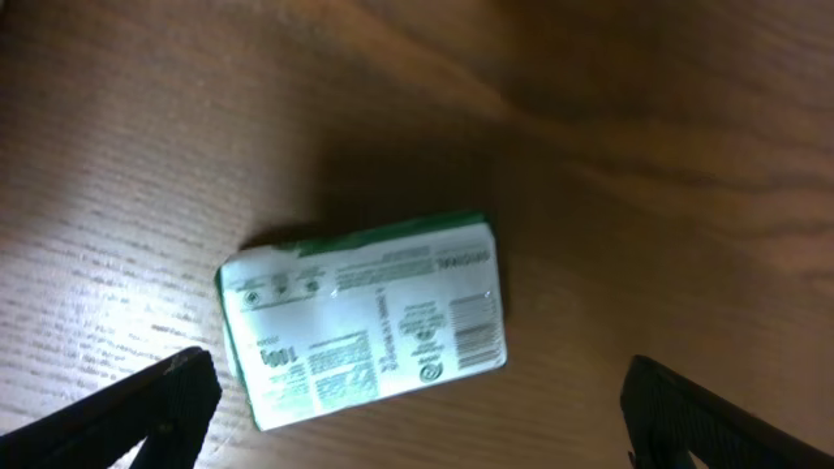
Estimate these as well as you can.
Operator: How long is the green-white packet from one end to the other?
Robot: 3.5 inches.
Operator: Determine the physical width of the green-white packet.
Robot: 2.2 inches.
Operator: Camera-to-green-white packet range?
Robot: 5.3 inches.
